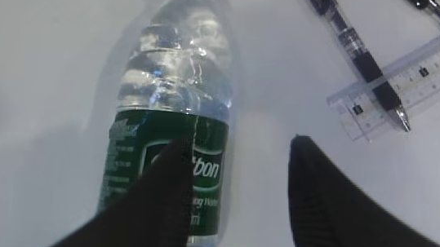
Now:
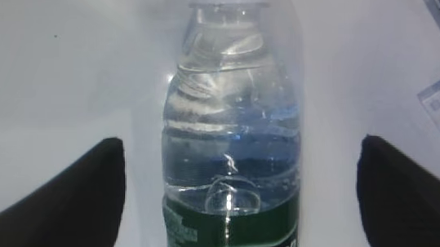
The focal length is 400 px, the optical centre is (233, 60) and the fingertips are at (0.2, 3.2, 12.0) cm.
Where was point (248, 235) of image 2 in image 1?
[180, 130]
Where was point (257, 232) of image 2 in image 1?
[188, 130]
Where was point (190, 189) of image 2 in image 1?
[139, 93]
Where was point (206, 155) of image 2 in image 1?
[158, 65]
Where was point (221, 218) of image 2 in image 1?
[160, 112]
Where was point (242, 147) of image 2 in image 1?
[187, 62]
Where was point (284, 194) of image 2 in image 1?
[217, 112]
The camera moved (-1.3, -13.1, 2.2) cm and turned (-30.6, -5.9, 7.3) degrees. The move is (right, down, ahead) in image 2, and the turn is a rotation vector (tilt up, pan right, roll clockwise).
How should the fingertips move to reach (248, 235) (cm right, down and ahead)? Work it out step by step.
Same point in image 1: (180, 130)
Lens distortion: small
Without the rotation = (180, 130) rotated by (30.6, 5.9, -7.3) degrees = (216, -86)
Shift in y = -86 - 235 = -321 px
Pixels from centre = -86 - 60 = -146 px
Depth = (focal length · move down - pixels from centre · move ahead) / shift = (400 · (-13.1) - (-146) · 2.2) / (-321) = (-5240 - (-321.2)) / (-321) = -4918.8 / (-321) = 15.3 cm
Right of the camera = (x - centre x) · depth / focal length = (248 - 233) · 15.3 / 400 = 0.6 cm
Down from the camera = (y - centre y) · depth / focal length = (235 - 60) · 15.3 / 400 = 6.7 cm
From the fingertips = (right, down, depth) - fingertips = (0.6, 6.7, 15.3) - (0.2, 3.2, 12.0) = (0.4, 3.5, 3.3) cm
Between the fingers? no
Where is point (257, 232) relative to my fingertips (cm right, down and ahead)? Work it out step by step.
Same point in image 1: (188, 130)
Lens distortion: small
Without the rotation = (188, 130) rotated by (30.6, 5.9, -7.3) degrees = (224, -87)
Shift in y = -87 - 232 = -319 px
Pixels from centre = -87 - 60 = -147 px
Depth = (focal length · move down - pixels from centre · move ahead) / shift = (400 · (-13.1) - (-147) · 2.2) / (-319) = (-5240 - (-323.4)) / (-319) = -4916.6 / (-319) = 15.4 cm
Right of the camera = (x - centre x) · depth / focal length = (257 - 233) · 15.4 / 400 = 0.9 cm
Down from the camera = (y - centre y) · depth / focal length = (232 - 60) · 15.4 / 400 = 6.6 cm
From the fingertips = (right, down, depth) - fingertips = (0.9, 6.6, 15.4) - (0.2, 3.2, 12.0) = (0.7, 3.4, 3.4) cm
Between the fingers? no
